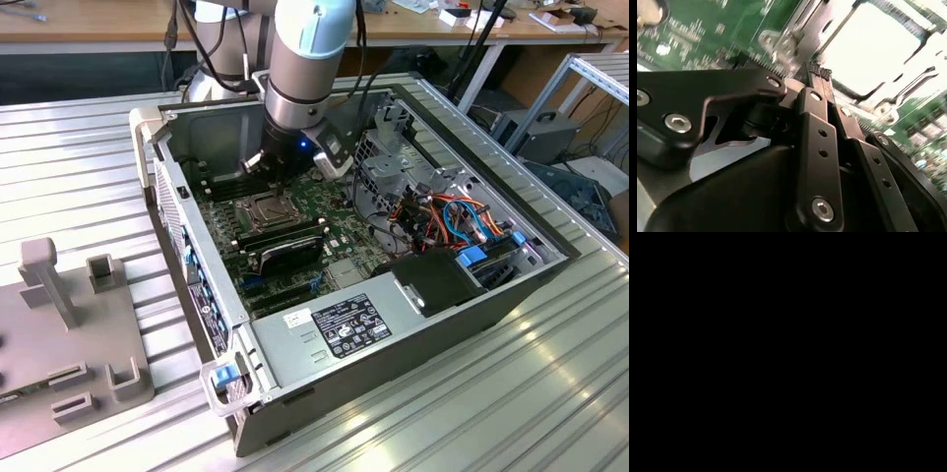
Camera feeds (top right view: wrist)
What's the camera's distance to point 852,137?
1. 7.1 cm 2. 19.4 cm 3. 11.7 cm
3
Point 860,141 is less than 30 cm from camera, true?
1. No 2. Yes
2
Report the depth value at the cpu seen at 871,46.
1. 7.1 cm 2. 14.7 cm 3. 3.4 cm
2
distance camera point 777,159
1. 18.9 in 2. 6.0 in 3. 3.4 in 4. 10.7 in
3
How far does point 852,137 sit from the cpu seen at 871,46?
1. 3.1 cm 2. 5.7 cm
2
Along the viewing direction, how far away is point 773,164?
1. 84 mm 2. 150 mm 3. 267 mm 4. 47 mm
1
